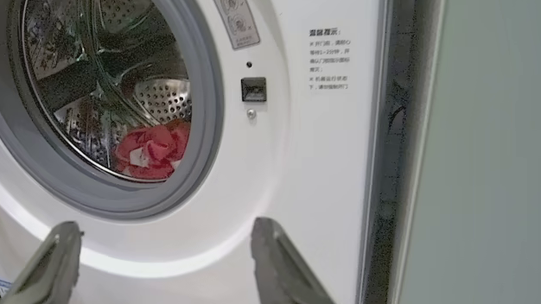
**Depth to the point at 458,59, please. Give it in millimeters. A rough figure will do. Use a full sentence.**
From the look of it, the point at 458,59 is 330 mm from the camera.

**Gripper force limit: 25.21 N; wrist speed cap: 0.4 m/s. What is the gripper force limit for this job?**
25.21 N

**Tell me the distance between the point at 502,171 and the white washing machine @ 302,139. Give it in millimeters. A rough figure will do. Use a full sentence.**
The estimated distance from the white washing machine @ 302,139 to the point at 502,171 is 146 mm.

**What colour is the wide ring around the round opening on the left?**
Grey

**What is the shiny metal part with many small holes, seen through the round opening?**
It is the drum of a washing machine.

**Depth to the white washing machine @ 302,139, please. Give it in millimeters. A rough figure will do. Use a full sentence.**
From the viewpoint of this photo, the white washing machine @ 302,139 is 375 mm away.

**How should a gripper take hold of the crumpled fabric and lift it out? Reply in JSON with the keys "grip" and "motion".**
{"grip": "pinch a raised fold firmly", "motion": "pull slowly out through the middle of the opening without snagging the rim"}

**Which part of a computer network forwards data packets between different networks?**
A router

